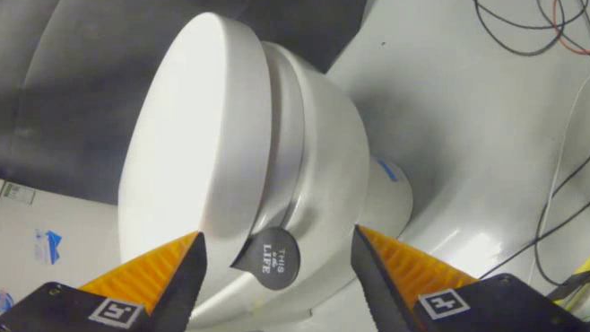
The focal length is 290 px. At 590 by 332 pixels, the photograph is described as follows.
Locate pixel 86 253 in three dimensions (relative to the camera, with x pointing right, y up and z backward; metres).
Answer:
(-0.338, -0.184, -0.381)

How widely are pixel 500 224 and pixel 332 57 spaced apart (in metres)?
0.66

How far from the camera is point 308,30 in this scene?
68.0 cm

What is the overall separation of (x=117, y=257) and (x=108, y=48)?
0.49m

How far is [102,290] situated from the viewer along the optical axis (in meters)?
0.09

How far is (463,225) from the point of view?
1.525 ft

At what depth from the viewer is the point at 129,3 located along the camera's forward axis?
440 mm

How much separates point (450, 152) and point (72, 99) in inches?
33.43

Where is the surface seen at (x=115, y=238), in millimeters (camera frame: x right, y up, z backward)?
(-308, -158, -433)

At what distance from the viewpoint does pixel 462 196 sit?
1.590 ft

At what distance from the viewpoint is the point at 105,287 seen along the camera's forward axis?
8.7 centimetres

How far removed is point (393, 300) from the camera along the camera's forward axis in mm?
92

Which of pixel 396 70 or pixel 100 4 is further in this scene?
pixel 396 70

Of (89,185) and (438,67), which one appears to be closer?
(438,67)

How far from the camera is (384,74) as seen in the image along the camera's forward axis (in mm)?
679

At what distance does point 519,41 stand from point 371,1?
0.50 metres
